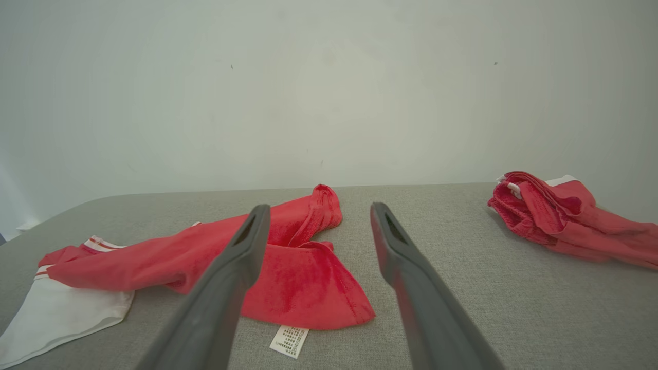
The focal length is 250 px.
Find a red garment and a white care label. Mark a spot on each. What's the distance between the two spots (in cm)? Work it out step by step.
Red garment: at (307, 294), depth ≈ 22.3 cm
White care label: at (289, 339), depth ≈ 21.3 cm
Offset across the image ≈ 3.8 cm
Depth offset = 22.3 - 21.3 = 1.0 cm
Total distance = sqrt(offset across the image^2 + depth offset^2) = sqrt(3.8^2 + 1.0^2) = 3.9 cm
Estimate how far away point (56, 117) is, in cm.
69.7
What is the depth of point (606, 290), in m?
0.225
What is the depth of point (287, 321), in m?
0.217
